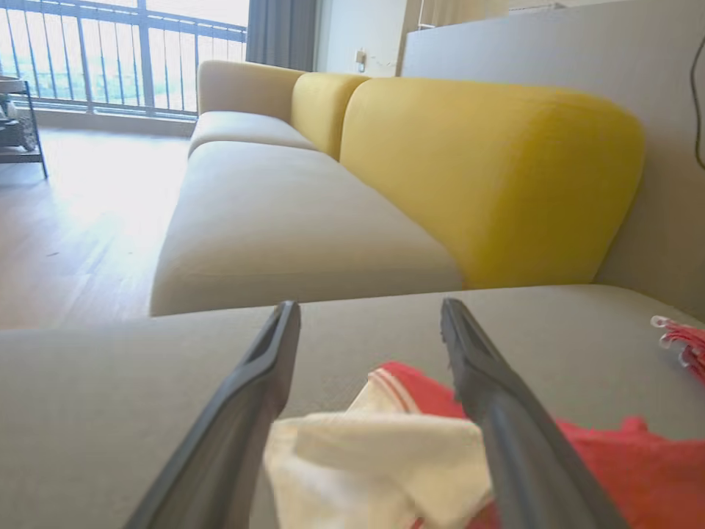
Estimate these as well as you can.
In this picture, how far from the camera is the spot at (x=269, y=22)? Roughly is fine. 321 centimetres.
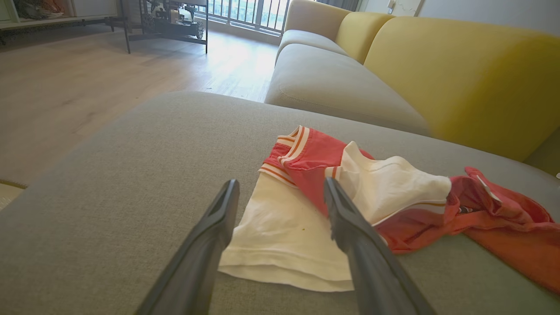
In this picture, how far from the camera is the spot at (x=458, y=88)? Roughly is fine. 69 centimetres.
